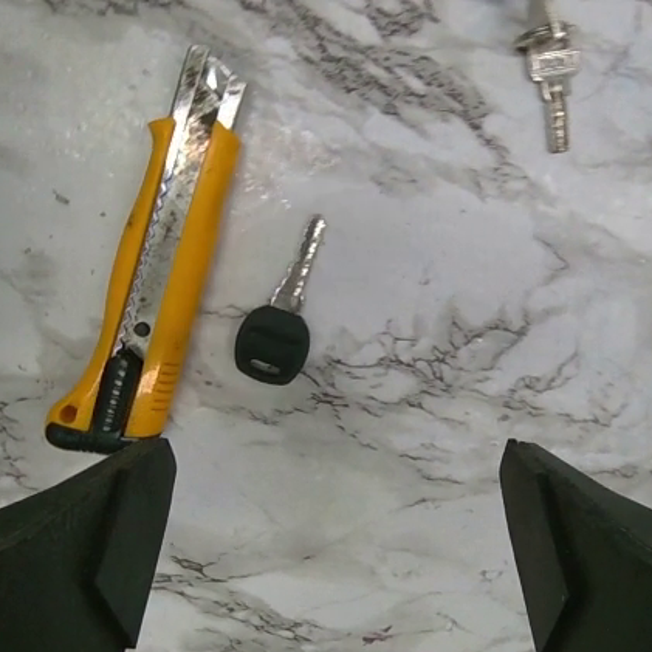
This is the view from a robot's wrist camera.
1. If I'm facing the camera, should I look to my right or left of the yellow utility knife at (120, 401) to find the small silvery key at (547, 45)?
left
2. Which direction, right or left, do you sweep the small silvery key at (547, 45) to get it farther from the gripper, as the camera sees it?
right
3. If the gripper shifted slightly left, as seen from its camera, would its distance to the yellow utility knife at (120, 401) become larger or smaller?
smaller
